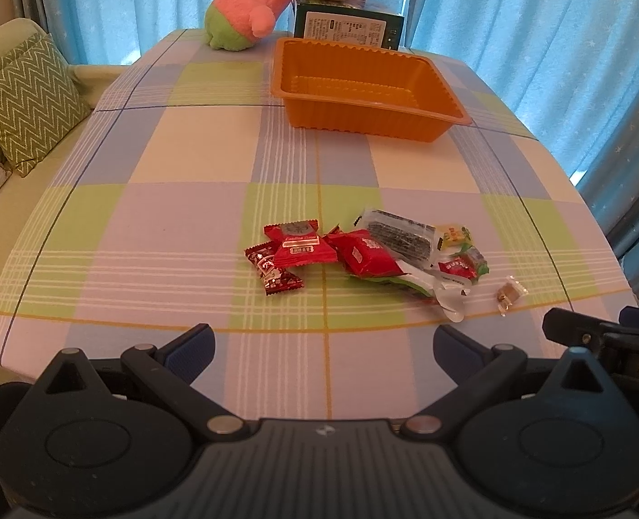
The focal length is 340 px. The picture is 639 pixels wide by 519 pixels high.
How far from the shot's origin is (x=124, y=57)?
969mm

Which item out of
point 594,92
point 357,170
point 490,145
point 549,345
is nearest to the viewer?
point 549,345

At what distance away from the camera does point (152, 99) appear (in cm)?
44.5

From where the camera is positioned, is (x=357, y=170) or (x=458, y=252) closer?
(x=458, y=252)

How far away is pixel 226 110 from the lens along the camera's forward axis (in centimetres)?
44.4

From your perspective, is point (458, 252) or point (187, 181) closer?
point (458, 252)

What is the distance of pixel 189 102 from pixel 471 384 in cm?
51.5

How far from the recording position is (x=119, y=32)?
34.70 inches

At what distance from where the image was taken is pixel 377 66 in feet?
1.678

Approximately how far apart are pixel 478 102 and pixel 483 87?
122 millimetres

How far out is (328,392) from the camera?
0.794ft

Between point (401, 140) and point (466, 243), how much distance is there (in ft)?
0.634

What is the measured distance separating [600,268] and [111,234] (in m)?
0.610

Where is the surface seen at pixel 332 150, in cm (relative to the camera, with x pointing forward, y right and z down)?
(41.5, 1.7, -13.7)

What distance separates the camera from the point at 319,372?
25.1 cm

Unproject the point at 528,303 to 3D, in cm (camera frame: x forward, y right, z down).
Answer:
(31.3, 22.3, 4.9)

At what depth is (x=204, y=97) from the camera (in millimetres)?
460

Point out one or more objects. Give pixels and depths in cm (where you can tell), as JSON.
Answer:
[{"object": "checked-cloth desk", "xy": [162, 212], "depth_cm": 32.1}, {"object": "small clear-wrapped brown candy", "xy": [509, 296]}, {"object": "empty orange ribbed plastic tray", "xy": [366, 89], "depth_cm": 52.0}]
